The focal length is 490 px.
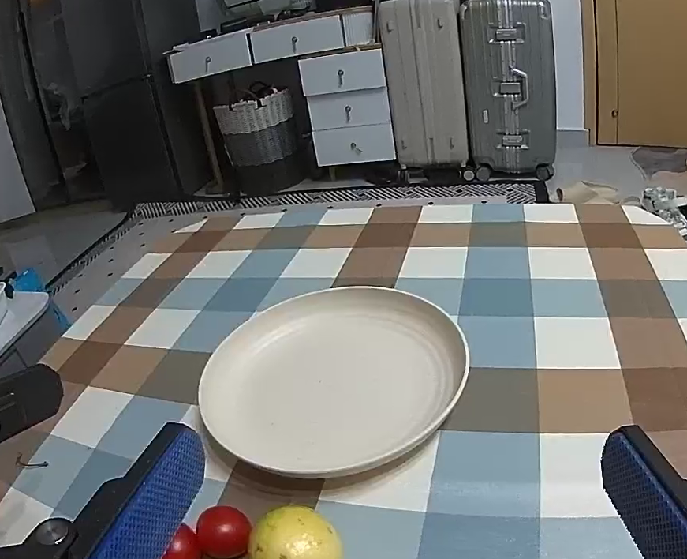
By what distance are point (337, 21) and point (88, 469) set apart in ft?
6.386

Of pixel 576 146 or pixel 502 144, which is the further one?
pixel 576 146

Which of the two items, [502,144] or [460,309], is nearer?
[460,309]

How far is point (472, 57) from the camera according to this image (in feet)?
5.891

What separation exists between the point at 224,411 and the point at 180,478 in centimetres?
24.1

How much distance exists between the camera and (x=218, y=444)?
31.5 cm

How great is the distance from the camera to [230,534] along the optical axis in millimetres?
228

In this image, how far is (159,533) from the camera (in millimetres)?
83

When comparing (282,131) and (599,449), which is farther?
(282,131)

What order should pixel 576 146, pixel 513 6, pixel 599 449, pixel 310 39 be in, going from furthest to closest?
pixel 576 146, pixel 310 39, pixel 513 6, pixel 599 449

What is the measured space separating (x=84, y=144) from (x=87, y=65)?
0.564 meters

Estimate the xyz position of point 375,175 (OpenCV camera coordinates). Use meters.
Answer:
(0.141, -0.480, 2.204)

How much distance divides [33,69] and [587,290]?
300.4 cm

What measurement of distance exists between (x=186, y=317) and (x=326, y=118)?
5.746 feet

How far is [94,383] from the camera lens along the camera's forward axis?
0.400 metres

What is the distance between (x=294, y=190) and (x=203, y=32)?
980 millimetres

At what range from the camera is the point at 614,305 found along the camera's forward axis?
0.369 meters

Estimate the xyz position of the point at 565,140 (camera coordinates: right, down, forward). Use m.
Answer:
(1.211, -0.786, 2.401)

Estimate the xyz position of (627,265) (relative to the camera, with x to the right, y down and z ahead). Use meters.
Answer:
(0.279, -0.016, 0.419)

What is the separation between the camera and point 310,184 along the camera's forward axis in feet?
7.516

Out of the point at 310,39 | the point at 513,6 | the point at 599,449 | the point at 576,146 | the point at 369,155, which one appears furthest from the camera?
the point at 576,146

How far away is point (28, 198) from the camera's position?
2.726 metres

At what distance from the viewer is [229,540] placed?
226 mm
